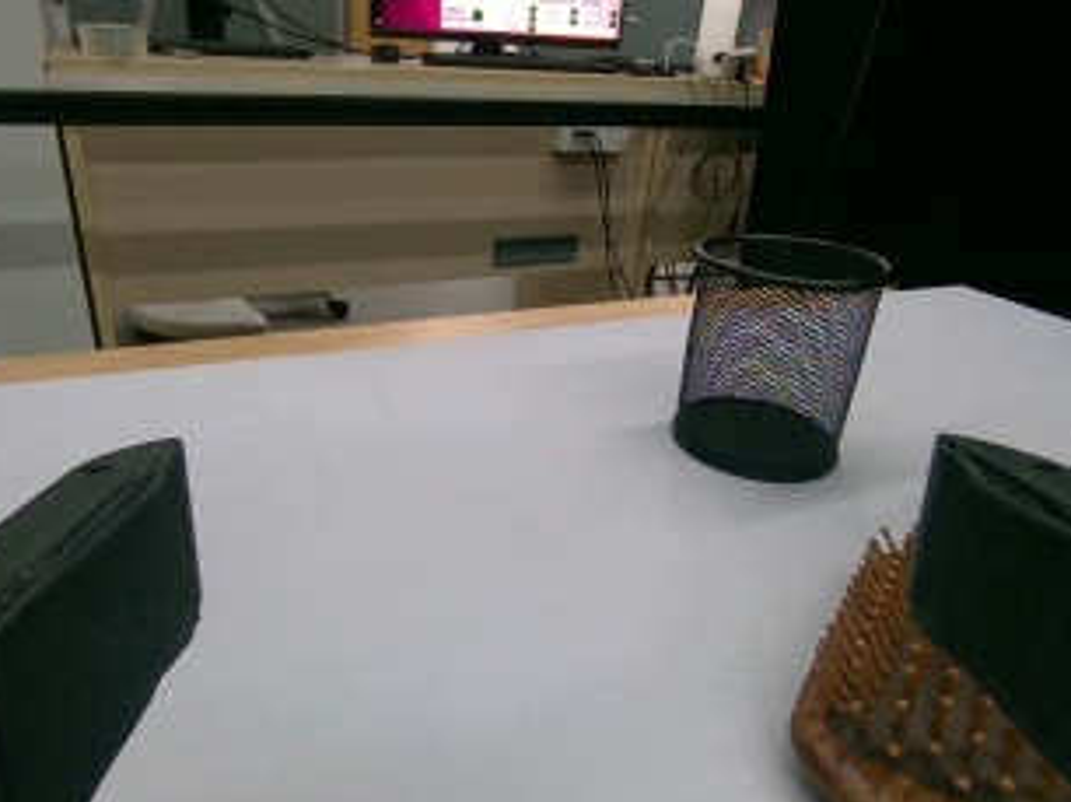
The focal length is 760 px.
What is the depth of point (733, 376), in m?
0.35
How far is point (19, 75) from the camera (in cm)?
114.5
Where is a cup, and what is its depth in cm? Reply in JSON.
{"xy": [785, 288], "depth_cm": 32.6}
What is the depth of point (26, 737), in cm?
6.1
